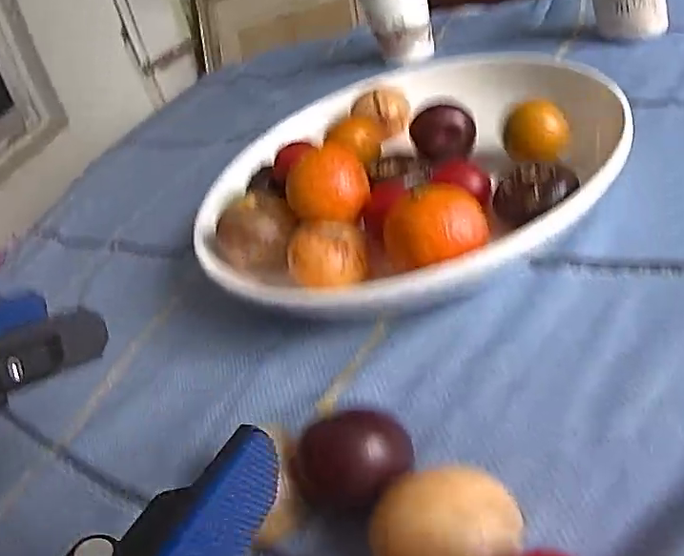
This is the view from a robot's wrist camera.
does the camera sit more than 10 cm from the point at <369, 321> Yes
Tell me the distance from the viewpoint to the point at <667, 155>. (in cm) I'd say 28.6 cm.
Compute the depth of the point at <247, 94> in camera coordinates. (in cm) Roughly 67.8 cm from the viewpoint.
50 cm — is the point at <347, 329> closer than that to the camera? Yes
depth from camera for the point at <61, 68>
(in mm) Roughly 1401 mm from the viewpoint.
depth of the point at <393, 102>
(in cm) It's 38.9 cm away.
